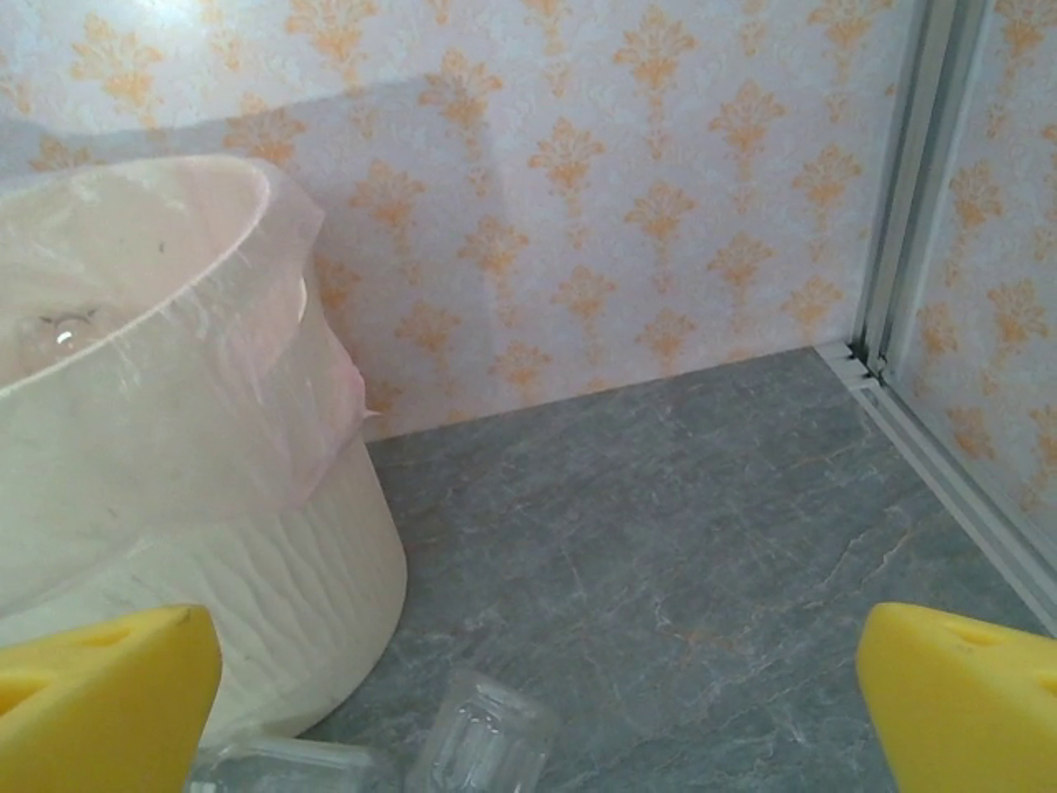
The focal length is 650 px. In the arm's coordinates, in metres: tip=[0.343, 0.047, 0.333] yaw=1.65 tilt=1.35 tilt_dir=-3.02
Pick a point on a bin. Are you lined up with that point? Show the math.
Bin: at (149, 496)
Spot straight below the gripper: below the picture
Gap right in the picture ≈ -0.173 m
Gap up in the picture ≈ 0.123 m
Picture right, in the arm's axes = (cos(yaw), sin(yaw)) = (cos(1.65), sin(1.65)) = (-0.079, 0.997)
Picture up, in the arm's axes = (-sin(yaw), cos(yaw)) = (-0.997, -0.079)
Move = gap right × picture right + gap up × picture up = -0.173 × (-0.079, 0.997) + 0.123 × (-0.997, -0.079) = (-0.109, -0.182) m
Target = tip + move = (0.343, 0.047) + (-0.109, -0.182) = (0.234, -0.135) m
Length of the move = √((-0.109)² + (-0.182)²) = 0.212 m
Lined up (within 0.02 m)? 0.212 ≥ 0.02, so no
